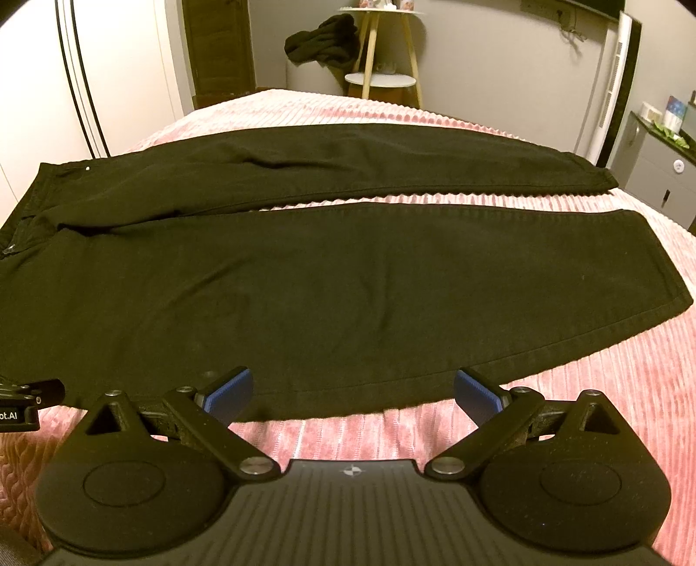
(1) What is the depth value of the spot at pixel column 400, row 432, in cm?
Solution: 19.4 centimetres
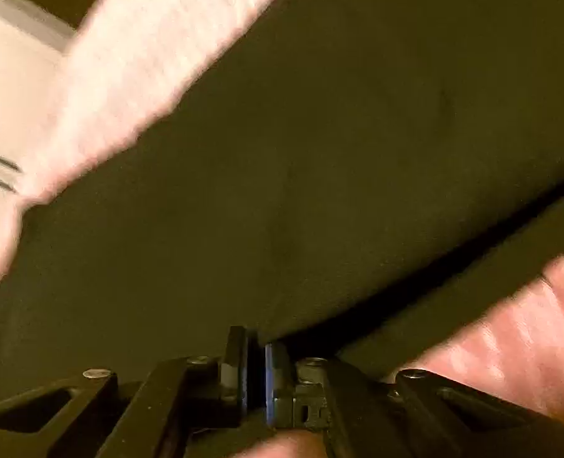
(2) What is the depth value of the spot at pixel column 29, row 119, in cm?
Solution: 129.7 centimetres
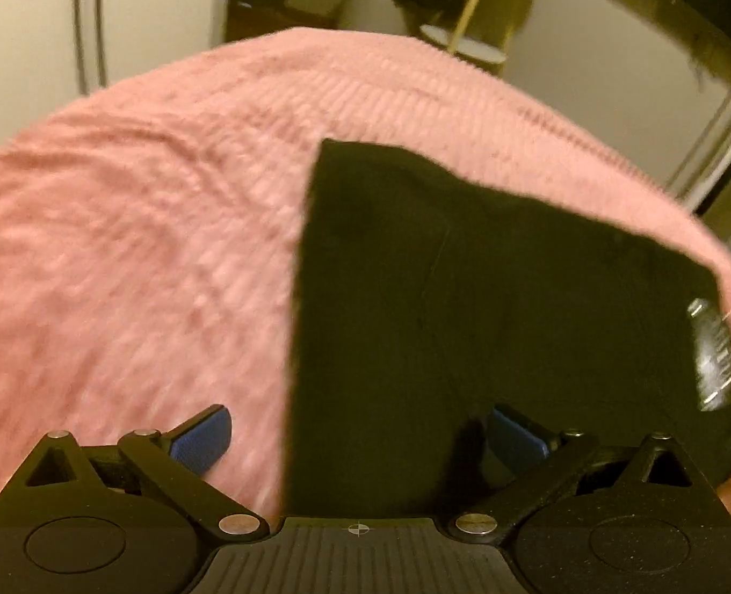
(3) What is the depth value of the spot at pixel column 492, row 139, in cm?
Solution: 39.4 centimetres
